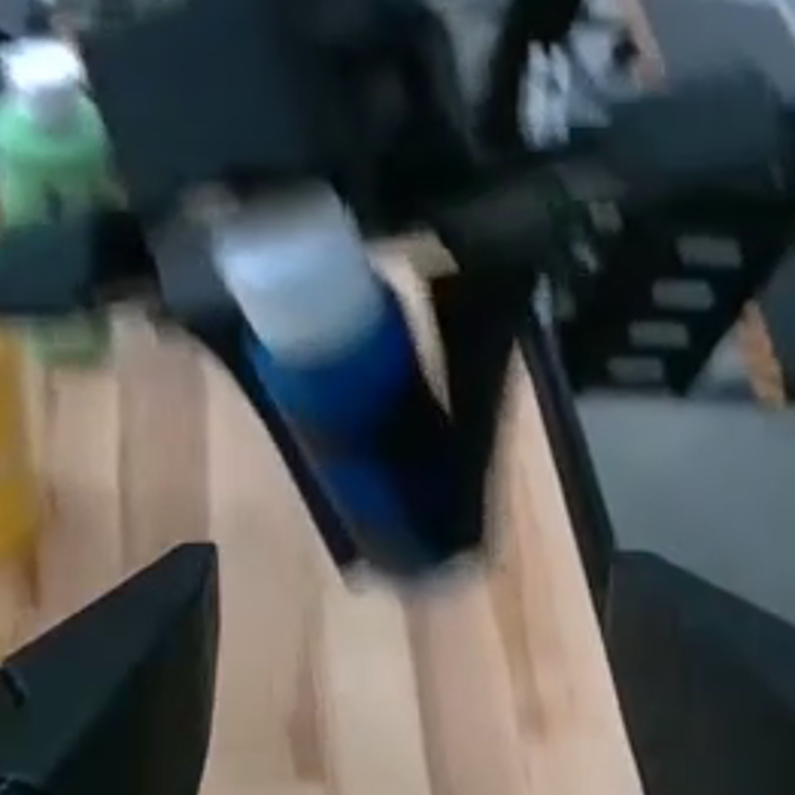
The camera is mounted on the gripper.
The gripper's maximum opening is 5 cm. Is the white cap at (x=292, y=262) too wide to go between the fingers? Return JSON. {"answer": false}
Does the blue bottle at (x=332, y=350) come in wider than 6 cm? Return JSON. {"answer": false}
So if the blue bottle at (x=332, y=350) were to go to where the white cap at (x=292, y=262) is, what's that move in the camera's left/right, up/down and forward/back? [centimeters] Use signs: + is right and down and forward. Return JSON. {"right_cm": -0.7, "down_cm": -1.5, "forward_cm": -1.1}
